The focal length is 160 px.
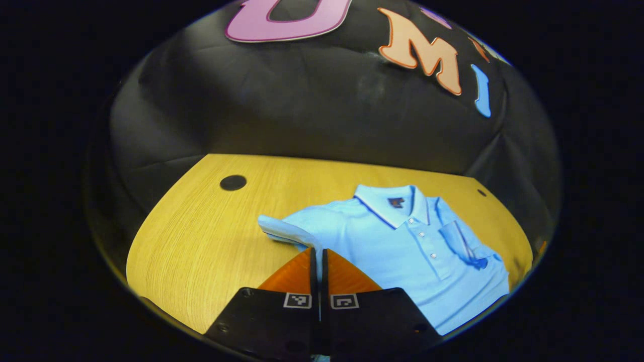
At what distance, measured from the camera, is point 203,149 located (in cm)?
35.7

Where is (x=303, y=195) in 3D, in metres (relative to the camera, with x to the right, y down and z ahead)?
(-0.034, 0.023, 0.297)

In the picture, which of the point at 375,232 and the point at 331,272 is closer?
the point at 331,272

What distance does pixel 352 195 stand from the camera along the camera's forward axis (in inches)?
12.64

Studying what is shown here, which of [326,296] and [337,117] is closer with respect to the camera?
[326,296]

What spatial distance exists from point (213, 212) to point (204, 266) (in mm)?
109

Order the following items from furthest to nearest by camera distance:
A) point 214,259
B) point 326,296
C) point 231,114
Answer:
point 231,114 > point 214,259 > point 326,296

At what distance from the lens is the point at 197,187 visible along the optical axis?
0.862ft

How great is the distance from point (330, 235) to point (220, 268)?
0.521 ft

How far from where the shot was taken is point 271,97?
301mm

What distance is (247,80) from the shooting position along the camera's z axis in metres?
0.260

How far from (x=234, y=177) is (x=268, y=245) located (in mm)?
199

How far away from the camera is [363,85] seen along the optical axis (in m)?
0.297

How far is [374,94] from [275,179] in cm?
32.2

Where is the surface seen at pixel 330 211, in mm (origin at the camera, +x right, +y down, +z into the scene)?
(14, 49, 256)

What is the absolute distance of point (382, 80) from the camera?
0.287 metres

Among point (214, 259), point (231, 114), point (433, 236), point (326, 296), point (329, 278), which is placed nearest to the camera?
point (326, 296)

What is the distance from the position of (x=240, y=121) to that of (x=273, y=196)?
23.1cm

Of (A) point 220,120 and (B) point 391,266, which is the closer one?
(B) point 391,266

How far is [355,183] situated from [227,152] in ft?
1.160

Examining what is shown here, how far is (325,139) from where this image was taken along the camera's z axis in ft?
1.269

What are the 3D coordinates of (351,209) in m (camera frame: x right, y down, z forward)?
(0.052, 0.049, 0.273)

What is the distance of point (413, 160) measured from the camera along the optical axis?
1.455 ft
